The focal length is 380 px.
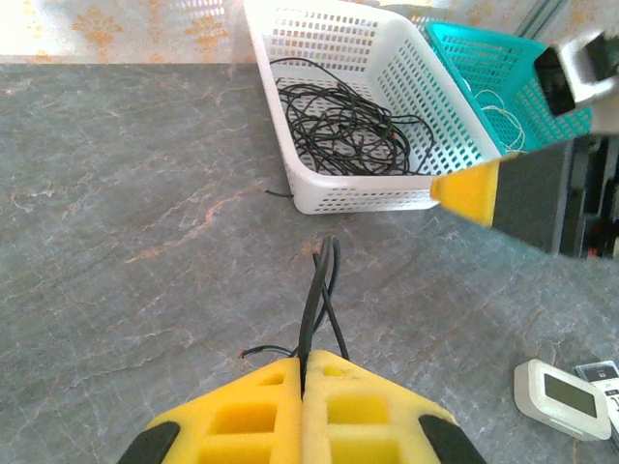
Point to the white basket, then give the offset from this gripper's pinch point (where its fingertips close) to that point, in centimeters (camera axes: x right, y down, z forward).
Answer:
[338,198], offset (3.6, -7.2, 31.9)

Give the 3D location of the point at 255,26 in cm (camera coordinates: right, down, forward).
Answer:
(-6.1, -25.5, 46.8)

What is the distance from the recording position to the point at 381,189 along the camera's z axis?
1.223 ft

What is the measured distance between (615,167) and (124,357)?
0.365m

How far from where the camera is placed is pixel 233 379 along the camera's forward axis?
335 millimetres

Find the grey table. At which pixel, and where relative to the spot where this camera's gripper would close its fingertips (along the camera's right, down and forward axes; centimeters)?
[127,243], offset (-18.0, -2.4, 28.7)

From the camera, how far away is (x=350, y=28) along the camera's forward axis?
581mm

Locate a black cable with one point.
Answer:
(321, 280)

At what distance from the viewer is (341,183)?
1.161 ft

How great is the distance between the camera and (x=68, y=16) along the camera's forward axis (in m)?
0.477

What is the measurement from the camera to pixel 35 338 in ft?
1.030

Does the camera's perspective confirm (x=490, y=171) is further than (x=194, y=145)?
No

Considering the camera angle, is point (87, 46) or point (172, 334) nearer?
point (172, 334)

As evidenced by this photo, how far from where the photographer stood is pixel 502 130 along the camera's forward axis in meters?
0.663

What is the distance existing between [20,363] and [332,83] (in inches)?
21.03

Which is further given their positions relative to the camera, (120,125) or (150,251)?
(120,125)

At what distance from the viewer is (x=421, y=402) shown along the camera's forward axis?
67 millimetres

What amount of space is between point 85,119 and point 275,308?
32.5cm

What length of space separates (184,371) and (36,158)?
11.26 inches

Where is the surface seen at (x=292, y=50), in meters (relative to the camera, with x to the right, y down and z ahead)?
(-0.019, -0.280, 0.583)
